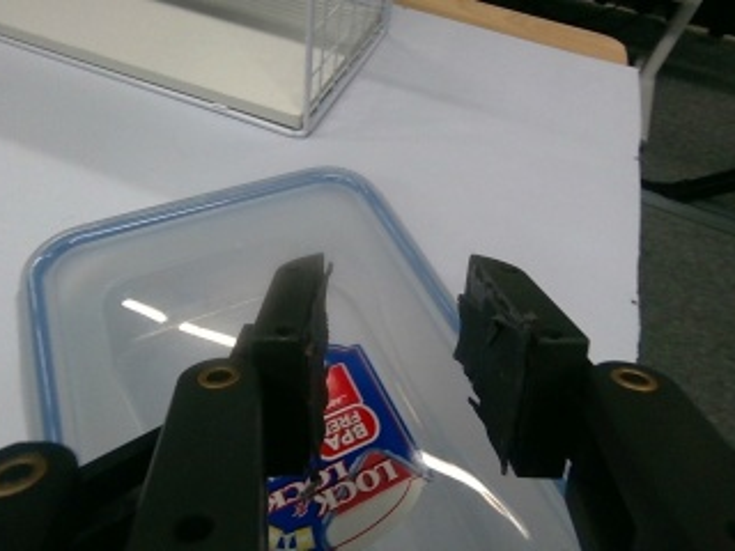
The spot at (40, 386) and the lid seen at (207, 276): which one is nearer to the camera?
The spot at (40, 386) is closer to the camera.
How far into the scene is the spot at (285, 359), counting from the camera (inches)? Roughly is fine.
Looks like 3 in.
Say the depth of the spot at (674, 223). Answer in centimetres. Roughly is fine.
Looks like 122 cm.
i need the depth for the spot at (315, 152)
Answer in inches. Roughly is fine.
It's roughly 12 in from the lens.
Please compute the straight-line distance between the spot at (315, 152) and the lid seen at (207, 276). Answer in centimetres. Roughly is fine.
Just about 11 cm.
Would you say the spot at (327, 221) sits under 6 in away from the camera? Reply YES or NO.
NO
